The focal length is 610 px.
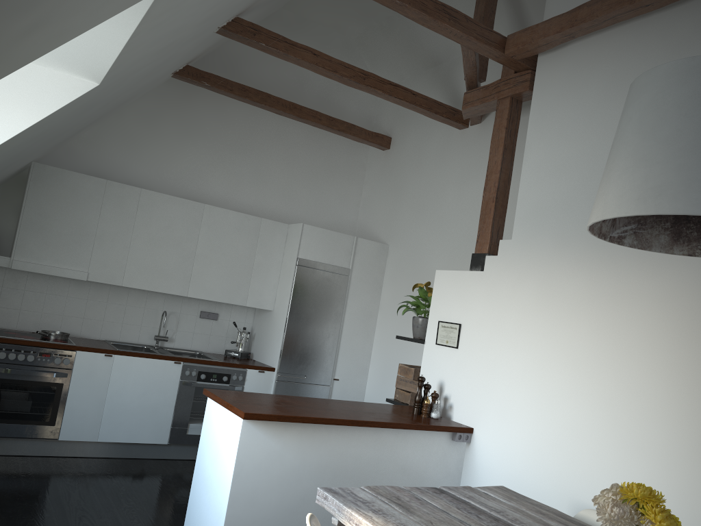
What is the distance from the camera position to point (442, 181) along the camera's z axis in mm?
6000

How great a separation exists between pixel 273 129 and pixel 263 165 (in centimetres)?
42

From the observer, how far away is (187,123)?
6204 mm

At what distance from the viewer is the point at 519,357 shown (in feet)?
12.8

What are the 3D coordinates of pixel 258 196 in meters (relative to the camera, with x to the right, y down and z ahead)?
(-1.00, -0.72, 6.60)

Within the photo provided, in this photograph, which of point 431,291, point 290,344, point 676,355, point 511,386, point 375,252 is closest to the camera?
point 676,355

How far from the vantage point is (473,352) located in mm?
4274

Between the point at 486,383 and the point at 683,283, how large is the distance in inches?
57.8

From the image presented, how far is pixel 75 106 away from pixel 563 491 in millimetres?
3652

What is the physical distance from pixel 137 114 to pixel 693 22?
475 cm

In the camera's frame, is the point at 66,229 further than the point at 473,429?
Yes

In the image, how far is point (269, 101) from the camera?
6185mm

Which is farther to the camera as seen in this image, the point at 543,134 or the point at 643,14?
the point at 543,134

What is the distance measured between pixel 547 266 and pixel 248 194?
365 centimetres

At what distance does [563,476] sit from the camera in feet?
11.4

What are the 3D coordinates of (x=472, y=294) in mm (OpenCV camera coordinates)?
(884, 225, 4394)

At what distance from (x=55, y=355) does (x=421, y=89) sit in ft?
14.7

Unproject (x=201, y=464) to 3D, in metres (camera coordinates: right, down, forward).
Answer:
(-0.92, 1.24, 3.73)

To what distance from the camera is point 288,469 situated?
3478 mm

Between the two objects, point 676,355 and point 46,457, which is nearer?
point 676,355

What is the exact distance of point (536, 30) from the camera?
3991 mm

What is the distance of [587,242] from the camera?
11.9ft

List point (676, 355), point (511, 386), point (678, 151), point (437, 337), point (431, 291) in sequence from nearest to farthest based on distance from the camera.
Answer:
point (678, 151)
point (676, 355)
point (511, 386)
point (437, 337)
point (431, 291)
